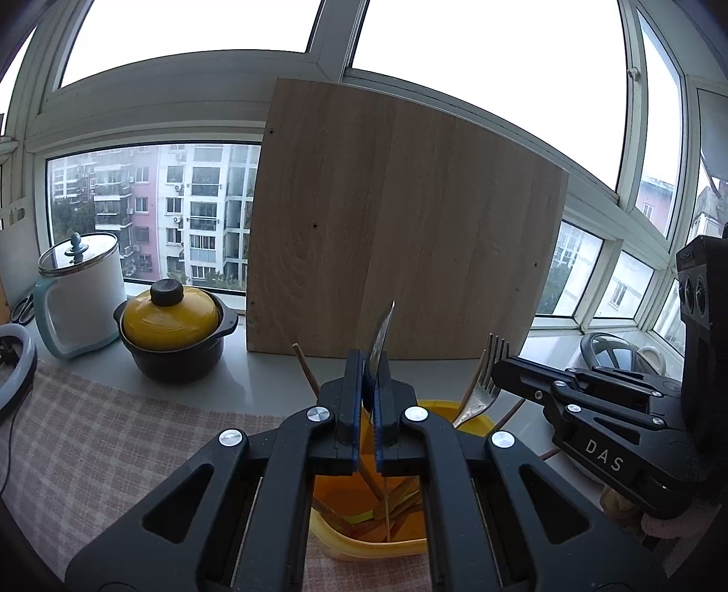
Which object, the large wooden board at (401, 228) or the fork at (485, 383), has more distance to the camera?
the large wooden board
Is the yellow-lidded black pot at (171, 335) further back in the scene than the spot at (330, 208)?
no
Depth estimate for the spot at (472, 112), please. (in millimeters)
421 millimeters
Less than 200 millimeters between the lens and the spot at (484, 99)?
no
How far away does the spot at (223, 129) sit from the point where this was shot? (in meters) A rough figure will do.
0.34 meters
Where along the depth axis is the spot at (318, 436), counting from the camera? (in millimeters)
73 millimeters
